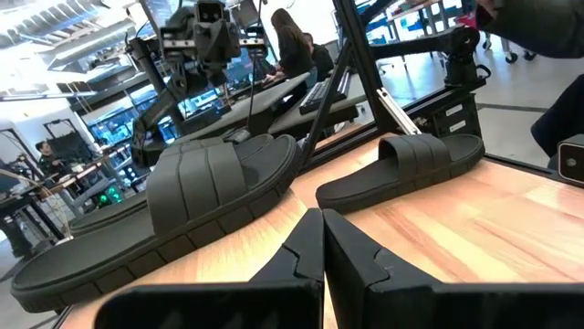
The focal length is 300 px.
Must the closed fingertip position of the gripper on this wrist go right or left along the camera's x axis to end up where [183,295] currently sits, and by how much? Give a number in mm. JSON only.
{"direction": "left", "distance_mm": 23}

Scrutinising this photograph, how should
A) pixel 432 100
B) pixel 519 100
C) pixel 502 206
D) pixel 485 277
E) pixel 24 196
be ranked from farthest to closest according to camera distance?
pixel 24 196 > pixel 519 100 > pixel 432 100 > pixel 502 206 > pixel 485 277

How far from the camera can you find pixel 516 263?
274 mm

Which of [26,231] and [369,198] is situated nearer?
[369,198]

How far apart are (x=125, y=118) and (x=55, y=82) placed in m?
1.15

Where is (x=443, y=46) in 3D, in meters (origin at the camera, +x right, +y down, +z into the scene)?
(0.361, -0.293, 0.709)

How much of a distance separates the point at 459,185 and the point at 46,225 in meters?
4.73

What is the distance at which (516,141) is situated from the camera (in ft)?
7.00

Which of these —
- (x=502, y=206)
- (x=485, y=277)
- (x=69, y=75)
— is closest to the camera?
(x=485, y=277)

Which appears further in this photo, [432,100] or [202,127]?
[202,127]

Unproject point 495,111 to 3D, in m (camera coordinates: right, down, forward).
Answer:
(1.838, -0.509, 2.685)

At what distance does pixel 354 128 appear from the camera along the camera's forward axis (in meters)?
0.79

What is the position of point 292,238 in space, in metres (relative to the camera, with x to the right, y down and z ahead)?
(-0.001, 0.019, 0.080)

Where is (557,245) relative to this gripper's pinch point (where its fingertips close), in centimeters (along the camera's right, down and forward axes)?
(23.5, 5.4, 16.4)

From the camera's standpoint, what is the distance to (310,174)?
0.68 metres

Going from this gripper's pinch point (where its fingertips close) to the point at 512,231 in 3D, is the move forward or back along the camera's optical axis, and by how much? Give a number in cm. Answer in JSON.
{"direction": "forward", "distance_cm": 19.8}

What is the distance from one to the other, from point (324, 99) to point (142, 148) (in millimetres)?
461

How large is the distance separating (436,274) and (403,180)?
160 millimetres

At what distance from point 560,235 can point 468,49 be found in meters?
0.58

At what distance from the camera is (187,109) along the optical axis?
3.813 feet

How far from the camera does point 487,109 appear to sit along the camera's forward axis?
9.222 feet

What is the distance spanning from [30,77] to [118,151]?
5.340ft

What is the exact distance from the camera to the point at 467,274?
0.29 m

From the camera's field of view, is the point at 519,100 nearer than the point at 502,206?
No

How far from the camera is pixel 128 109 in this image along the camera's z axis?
5.06 metres

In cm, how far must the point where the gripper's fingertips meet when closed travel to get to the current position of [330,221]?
1.7

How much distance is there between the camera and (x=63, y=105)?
4.77 metres
